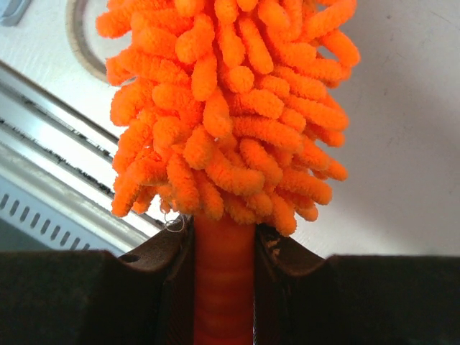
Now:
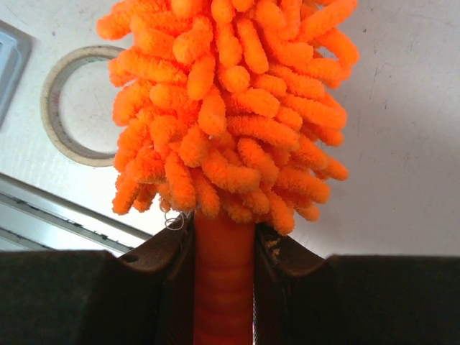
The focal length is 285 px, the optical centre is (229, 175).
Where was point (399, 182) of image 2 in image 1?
[376, 162]
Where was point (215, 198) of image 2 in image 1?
moved
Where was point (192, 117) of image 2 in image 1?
moved
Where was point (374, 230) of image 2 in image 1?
[344, 197]
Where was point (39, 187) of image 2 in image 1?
[51, 93]
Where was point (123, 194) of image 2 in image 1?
moved
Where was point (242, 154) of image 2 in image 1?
moved
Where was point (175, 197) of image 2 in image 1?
moved
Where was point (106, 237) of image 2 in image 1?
[108, 153]
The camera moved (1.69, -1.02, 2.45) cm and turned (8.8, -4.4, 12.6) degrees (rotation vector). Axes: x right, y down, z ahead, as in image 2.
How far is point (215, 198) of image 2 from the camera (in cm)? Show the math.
Match in image 1: it moved, so can't triangulate
Depth ≈ 9.5 cm
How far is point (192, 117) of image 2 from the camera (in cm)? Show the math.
Match in image 1: it moved, so can't triangulate
Depth ≈ 9.2 cm
